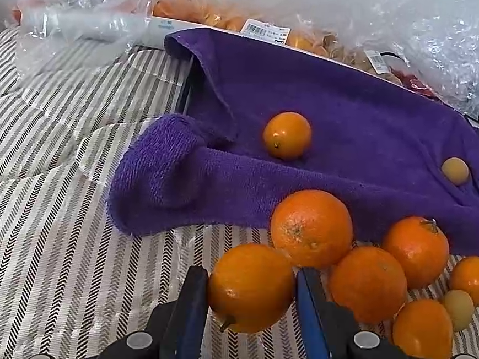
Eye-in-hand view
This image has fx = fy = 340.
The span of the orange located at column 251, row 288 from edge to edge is 2.7 cm.
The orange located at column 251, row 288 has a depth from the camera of 10.3 cm.
